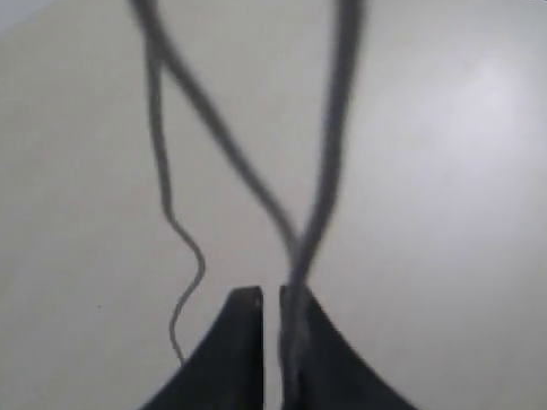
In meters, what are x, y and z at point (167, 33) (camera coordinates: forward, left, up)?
(0.551, 0.106, 0.172)

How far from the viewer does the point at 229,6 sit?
591 millimetres

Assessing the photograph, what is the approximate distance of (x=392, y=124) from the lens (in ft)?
1.58

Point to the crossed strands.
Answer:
[340, 103]

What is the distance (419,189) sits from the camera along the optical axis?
433mm

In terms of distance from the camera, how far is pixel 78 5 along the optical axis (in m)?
0.57

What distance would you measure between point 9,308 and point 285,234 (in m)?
0.18

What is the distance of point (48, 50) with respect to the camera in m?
0.52

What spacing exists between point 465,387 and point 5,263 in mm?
294

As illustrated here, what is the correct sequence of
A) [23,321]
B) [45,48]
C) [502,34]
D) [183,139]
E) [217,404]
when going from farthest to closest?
[502,34], [45,48], [183,139], [23,321], [217,404]

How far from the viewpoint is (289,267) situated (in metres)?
0.38

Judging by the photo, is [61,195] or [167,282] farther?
[61,195]

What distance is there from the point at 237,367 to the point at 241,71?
448mm

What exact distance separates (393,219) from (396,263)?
0.128 ft

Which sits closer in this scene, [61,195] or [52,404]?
[52,404]

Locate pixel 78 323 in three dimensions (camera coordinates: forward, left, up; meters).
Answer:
(0.340, 0.118, -0.071)

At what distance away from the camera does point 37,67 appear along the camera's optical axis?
0.50m

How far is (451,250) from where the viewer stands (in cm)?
39.6
